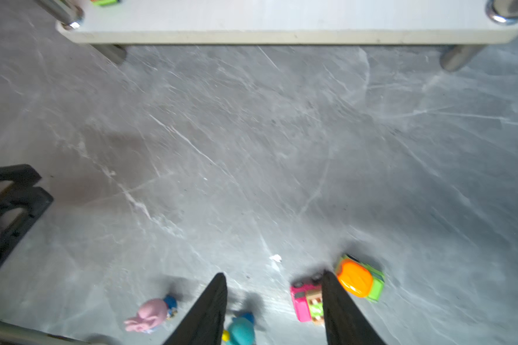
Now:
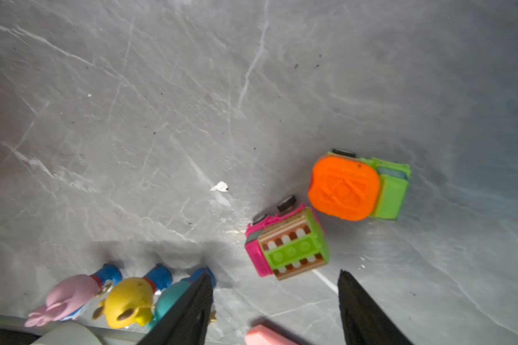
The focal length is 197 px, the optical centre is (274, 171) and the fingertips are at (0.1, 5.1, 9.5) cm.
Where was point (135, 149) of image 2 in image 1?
[225, 219]
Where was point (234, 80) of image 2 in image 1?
[300, 202]
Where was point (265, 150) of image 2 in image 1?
[309, 243]
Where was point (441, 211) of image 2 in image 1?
[397, 302]
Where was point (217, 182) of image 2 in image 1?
[275, 254]
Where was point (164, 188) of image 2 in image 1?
[237, 249]
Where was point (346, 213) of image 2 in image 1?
[356, 292]
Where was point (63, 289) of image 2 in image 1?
[154, 307]
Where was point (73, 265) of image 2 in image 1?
[134, 290]
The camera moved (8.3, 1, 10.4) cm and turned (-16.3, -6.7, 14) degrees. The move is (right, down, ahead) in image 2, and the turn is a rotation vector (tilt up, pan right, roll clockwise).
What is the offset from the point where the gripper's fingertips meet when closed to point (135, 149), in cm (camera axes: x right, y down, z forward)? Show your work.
Same point in image 1: (225, 219)
Lens distortion: small
With the camera's turn undone = (225, 219) rotated by (16.3, 6.7, -14) degrees = (256, 169)
Parallax in x = 256 - 135 = 121 px
Pixels from centre = 256 - 274 = -18 px
Depth = (focal length · move right - pixels from centre · move ahead) / parallax = (197 · 8.3 - (-18) · 10.4) / 121 = (1635.1 - (-187.2)) / 121 = 1822.3 / 121 = 15.1 cm
Right of the camera = (x - centre x) · depth / focal length = (135 - 274) · 15.1 / 197 = -10.7 cm
Down from the camera = (y - centre y) · depth / focal length = (149 - 171) · 15.1 / 197 = -1.7 cm
Offset = (right, down, depth) - fingertips = (-10.7, -1.7, 15.1) - (0.1, 5.1, 9.5) = (-10.8, -6.8, 5.6) cm
Between the fingers? no
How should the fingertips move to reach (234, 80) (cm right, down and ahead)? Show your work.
Same point in image 1: (300, 202)
Lens distortion: small
With the camera's turn undone = (300, 202) rotated by (16.3, 6.7, -14) degrees = (324, 136)
Parallax in x = 324 - 234 = 90 px
Pixels from centre = 324 - 274 = 50 px
Depth = (focal length · move right - pixels from centre · move ahead) / parallax = (197 · 8.3 - 50 · 10.4) / 90 = (1635.1 - 520) / 90 = 1115.1 / 90 = 12.4 cm
Right of the camera ≈ -2.6 cm
Down from the camera ≈ -5.3 cm
Offset = (right, down, depth) - fingertips = (-2.6, -5.3, 12.4) - (0.1, 5.1, 9.5) = (-2.7, -10.4, 2.9) cm
Between the fingers? no
